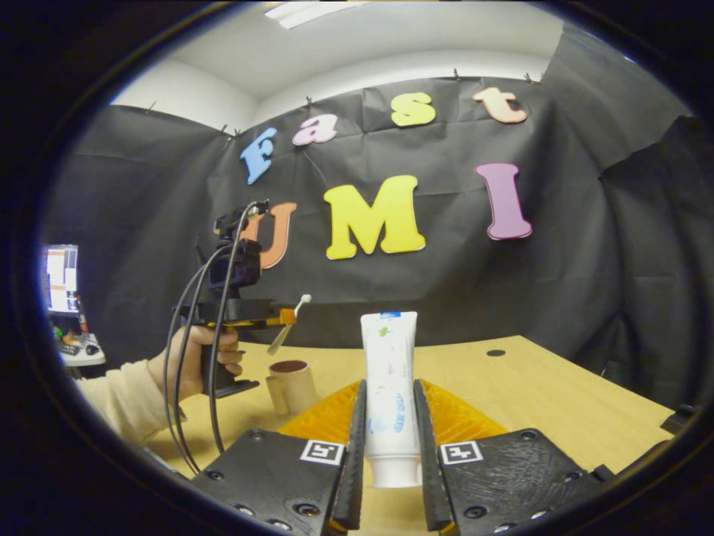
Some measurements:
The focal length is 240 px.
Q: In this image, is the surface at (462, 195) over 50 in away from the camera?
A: no
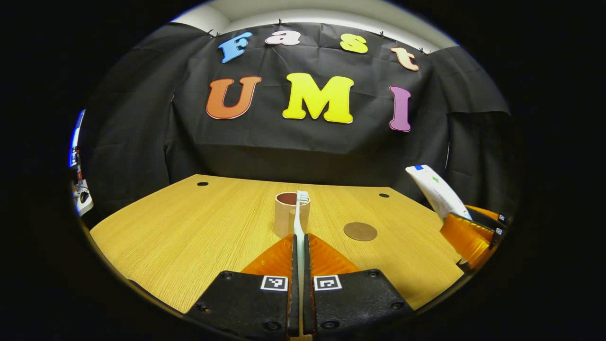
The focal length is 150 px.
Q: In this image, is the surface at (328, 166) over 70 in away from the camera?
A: no
